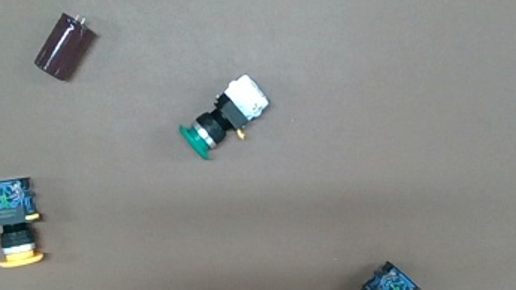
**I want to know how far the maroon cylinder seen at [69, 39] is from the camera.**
19 in.

